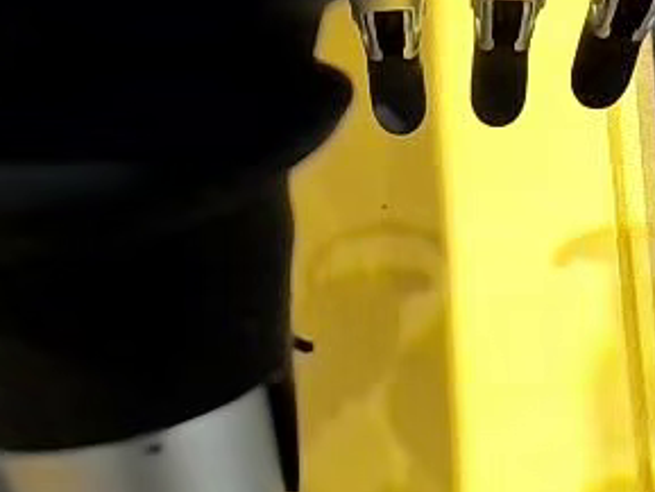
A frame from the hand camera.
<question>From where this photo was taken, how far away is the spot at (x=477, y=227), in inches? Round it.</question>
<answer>18 in</answer>
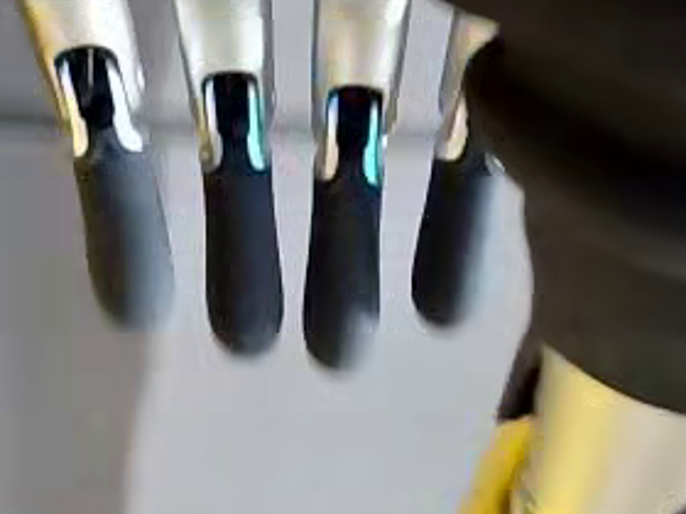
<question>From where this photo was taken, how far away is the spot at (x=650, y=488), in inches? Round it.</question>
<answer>3 in</answer>
